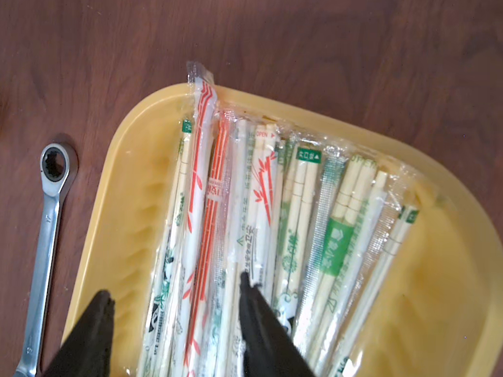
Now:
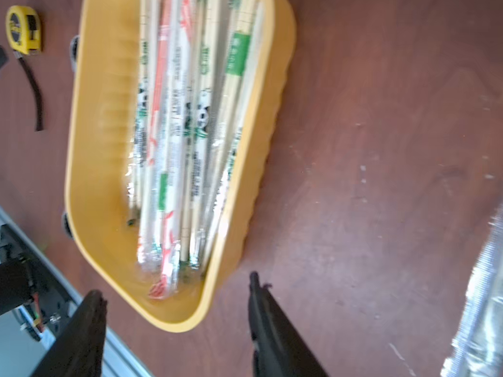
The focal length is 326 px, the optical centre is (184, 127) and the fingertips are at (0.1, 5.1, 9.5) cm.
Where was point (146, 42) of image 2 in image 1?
[187, 196]
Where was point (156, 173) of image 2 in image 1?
out of view
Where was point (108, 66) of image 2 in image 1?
[127, 223]
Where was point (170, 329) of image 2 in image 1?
out of view
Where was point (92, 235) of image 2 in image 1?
out of view
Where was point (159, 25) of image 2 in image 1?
[209, 177]
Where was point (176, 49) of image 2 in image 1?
[245, 227]
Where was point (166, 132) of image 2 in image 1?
[219, 338]
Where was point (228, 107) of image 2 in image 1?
[316, 314]
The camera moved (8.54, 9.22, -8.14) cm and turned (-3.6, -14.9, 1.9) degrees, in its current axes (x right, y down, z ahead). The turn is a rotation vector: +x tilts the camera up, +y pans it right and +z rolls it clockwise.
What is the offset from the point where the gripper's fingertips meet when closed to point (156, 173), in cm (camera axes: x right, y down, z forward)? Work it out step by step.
Match in image 1: out of view, so can't triangulate
Estimated depth ≈ 27.7 cm
Right of the camera ≈ -2.3 cm
Down from the camera ≈ 3.6 cm
Offset = (right, down, depth) − fingertips = (-2.3, 3.6, 27.7) − (0.1, 5.1, 9.5) = (-2.4, -1.5, 18.2) cm
If I closed now, would that point be between the fingertips? no
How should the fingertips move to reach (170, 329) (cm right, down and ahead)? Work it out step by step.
Match in image 1: out of view, so can't triangulate
Estimated depth ≈ 21.9 cm
Right of the camera ≈ -0.9 cm
Down from the camera ≈ 12.7 cm
Offset = (right, down, depth) − fingertips = (-0.9, 12.7, 21.9) − (0.1, 5.1, 9.5) = (-1.0, 7.6, 12.4) cm
If I closed now, would that point be between the fingertips? no
